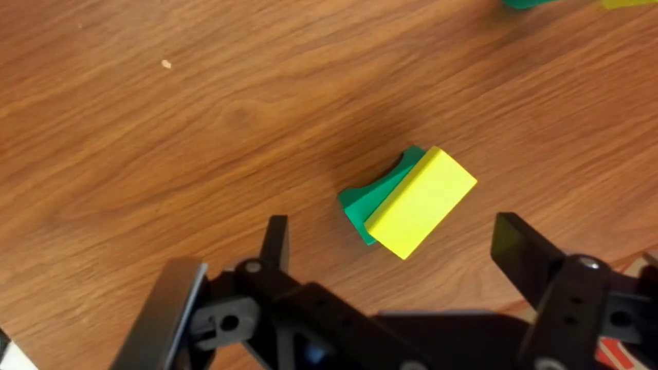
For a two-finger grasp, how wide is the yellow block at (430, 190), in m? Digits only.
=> 0.03
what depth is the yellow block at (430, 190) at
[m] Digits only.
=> 0.21
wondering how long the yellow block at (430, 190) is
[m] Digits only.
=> 0.06
